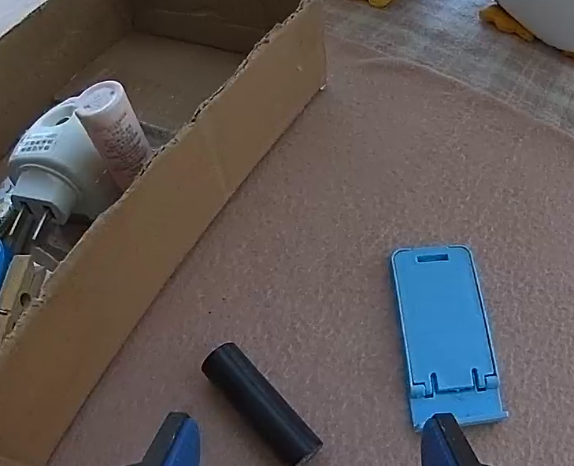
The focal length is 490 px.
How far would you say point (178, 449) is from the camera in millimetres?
96

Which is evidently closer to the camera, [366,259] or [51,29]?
[366,259]

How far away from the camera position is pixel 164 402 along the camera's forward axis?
0.589 ft

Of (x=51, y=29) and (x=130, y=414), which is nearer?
(x=130, y=414)

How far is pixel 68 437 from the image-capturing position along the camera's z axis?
17.3 cm

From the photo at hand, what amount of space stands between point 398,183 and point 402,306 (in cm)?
6.7

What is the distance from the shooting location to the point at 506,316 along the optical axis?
0.187m

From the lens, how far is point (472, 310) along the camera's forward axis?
0.185 m

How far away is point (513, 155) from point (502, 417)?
13.9 centimetres

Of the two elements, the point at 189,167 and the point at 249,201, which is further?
the point at 249,201

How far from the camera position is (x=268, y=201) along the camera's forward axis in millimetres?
229

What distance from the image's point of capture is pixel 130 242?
16.6cm

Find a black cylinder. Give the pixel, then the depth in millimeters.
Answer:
[264, 406], 162 millimeters

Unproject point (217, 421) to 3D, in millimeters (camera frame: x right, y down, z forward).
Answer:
(-27, 71, 174)

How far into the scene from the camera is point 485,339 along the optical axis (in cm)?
17.8

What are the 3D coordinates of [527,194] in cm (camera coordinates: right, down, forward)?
(11.8, -2.2, 22.0)

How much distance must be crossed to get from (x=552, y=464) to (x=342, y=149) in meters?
0.174

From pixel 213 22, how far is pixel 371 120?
11.9 cm
